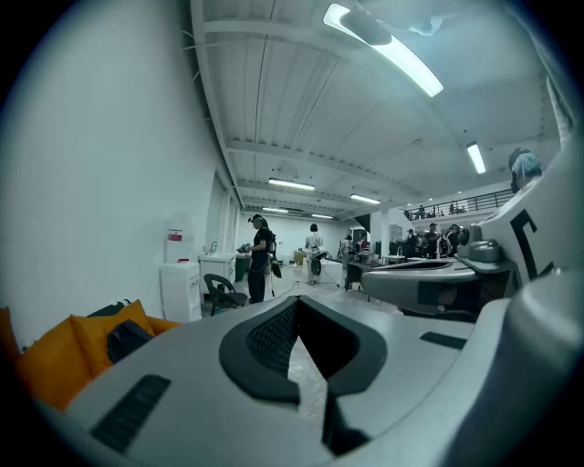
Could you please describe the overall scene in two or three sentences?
This is a wide fisheye view of a large, bright indoor workspace with white walls and a ribbed ceiling with beams. A person in dark clothing stands near a dark chair and some white cabinets, and more people and equipment are visible further back. Pale equipment with a dark-rimmed opening fills the foreground, and something orange lies at the lower left.
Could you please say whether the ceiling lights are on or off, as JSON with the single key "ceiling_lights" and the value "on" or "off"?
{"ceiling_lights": "on"}
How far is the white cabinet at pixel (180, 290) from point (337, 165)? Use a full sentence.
The 3D distance between the white cabinet at pixel (180, 290) and point (337, 165) comes to 11.7 feet.
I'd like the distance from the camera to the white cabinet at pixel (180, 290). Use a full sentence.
From the viewpoint of this photo, the white cabinet at pixel (180, 290) is 3.3 feet away.
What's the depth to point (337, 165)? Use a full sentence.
The camera is separated from point (337, 165) by 9.9 feet.
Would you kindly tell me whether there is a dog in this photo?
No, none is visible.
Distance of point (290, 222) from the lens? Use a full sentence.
The z-distance from the camera to point (290, 222) is 17.5 feet.
